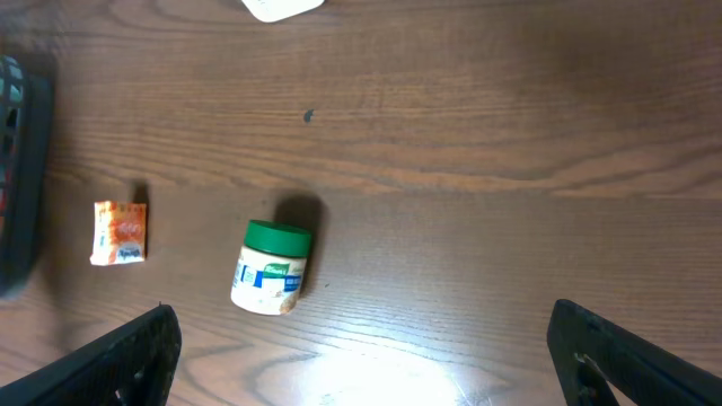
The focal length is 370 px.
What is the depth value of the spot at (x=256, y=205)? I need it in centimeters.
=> It's 42.8 centimeters away.
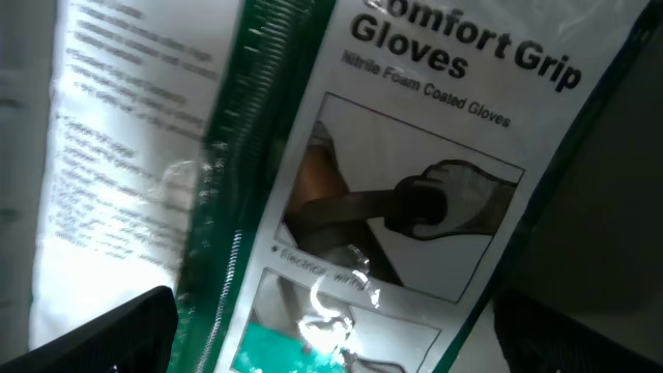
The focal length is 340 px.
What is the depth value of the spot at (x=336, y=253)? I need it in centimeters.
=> It's 9.3 centimeters away.
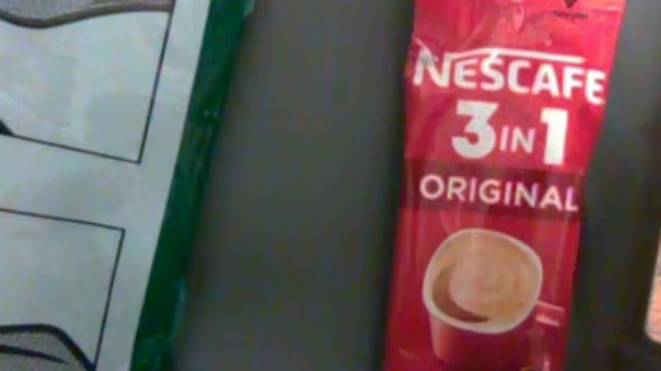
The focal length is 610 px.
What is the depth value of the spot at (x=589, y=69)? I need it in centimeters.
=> It's 7.9 centimeters away.
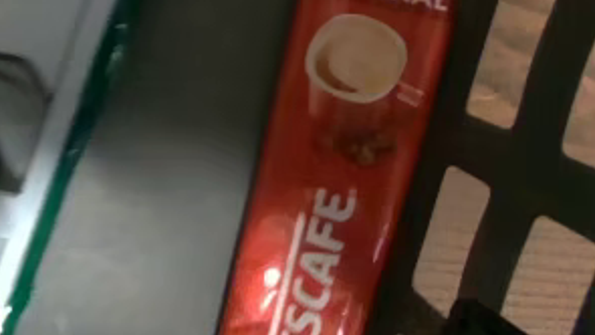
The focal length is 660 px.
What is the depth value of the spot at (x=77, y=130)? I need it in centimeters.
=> It's 11.7 centimeters away.
